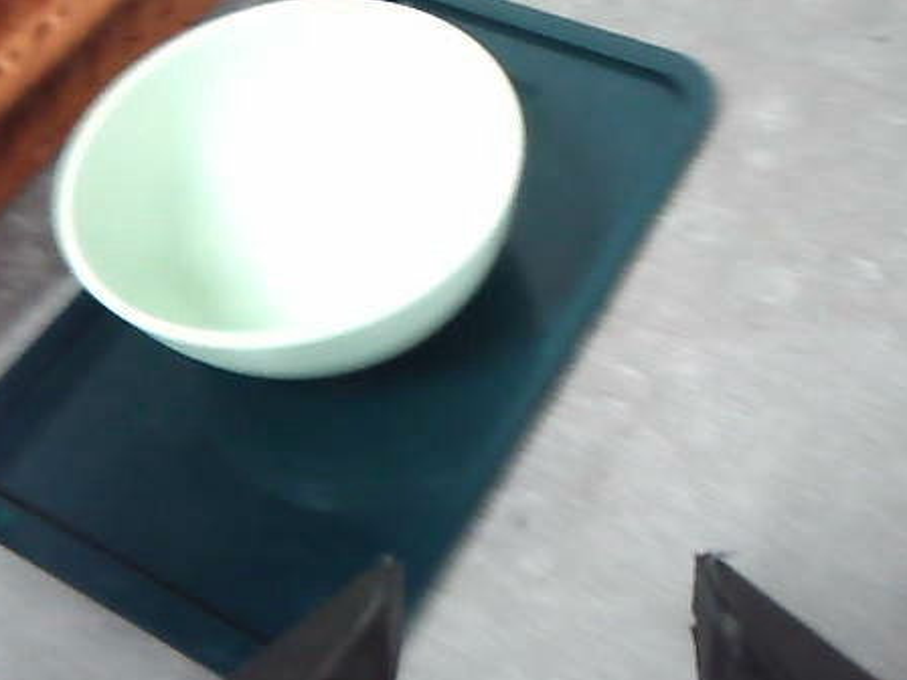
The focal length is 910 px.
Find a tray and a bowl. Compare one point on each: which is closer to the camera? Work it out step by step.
Tray: pixel (209, 500), depth ≈ 27.8 cm
Bowl: pixel (286, 193), depth ≈ 31.2 cm
Depths: 27.8 < 31.2
Closer to the camera: tray
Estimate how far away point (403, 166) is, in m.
0.308
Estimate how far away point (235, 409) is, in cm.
29.3
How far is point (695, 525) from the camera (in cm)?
26.8
